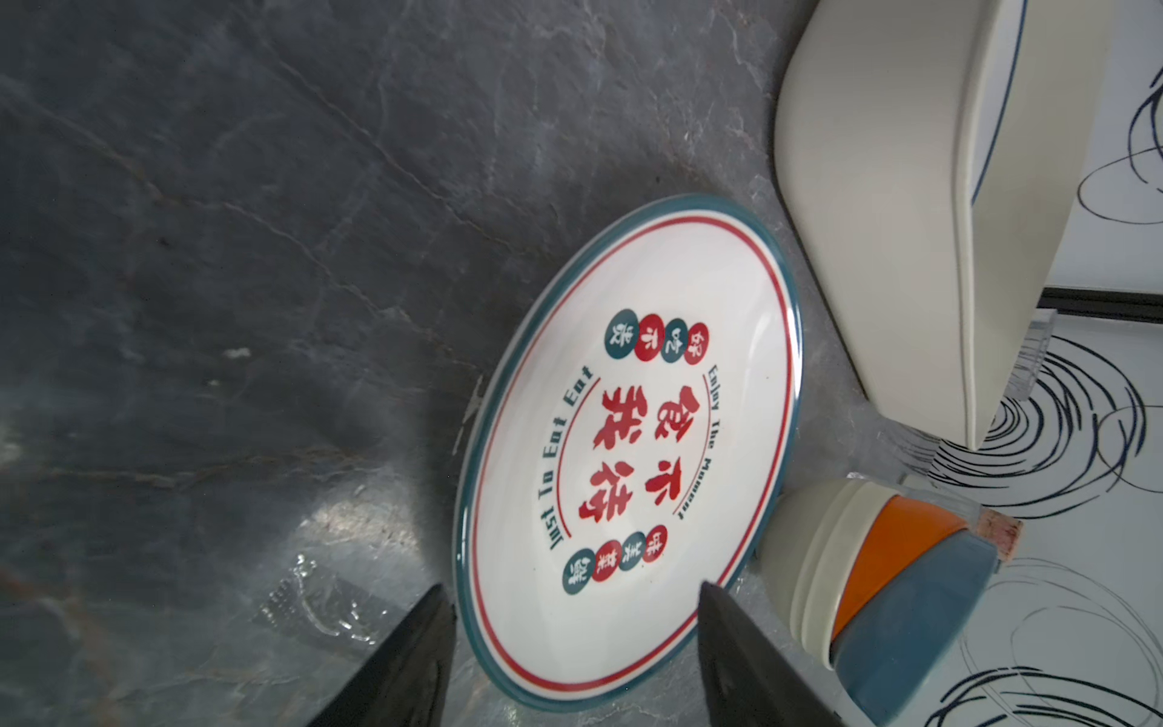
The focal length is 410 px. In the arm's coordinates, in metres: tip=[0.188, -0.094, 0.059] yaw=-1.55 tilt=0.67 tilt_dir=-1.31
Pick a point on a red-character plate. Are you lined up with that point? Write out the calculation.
Red-character plate: at (636, 422)
Where the gripper would land if lowered straight down: (491, 512)
Offset right in the picture ≈ 0.075 m
Offset up in the picture ≈ 0.002 m
Picture right, in the arm's axes = (cos(yaw), sin(yaw)) = (cos(-1.55), sin(-1.55)) = (0.021, -1.000)
Picture up, in the arm's axes = (-sin(yaw), cos(yaw)) = (1.000, 0.021)
Move = offset right × picture right + offset up × picture up = 0.075 × (0.021, -1.000) + 0.002 × (1.000, 0.021) = (0.004, -0.075) m
New position = tip + move = (0.188, -0.094) + (0.004, -0.075) = (0.192, -0.169) m
Length of the move = √(0.004² + (-0.075)²) = 0.075 m
Lined up (within 0.02 m)? 0.075 ≥ 0.02, so no
